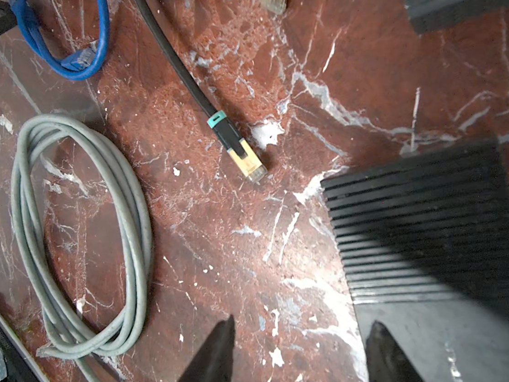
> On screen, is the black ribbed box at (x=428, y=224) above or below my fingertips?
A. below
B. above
B
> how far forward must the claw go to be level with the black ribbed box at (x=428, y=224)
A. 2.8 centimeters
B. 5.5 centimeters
A
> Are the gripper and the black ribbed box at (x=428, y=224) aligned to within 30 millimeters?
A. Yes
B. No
B
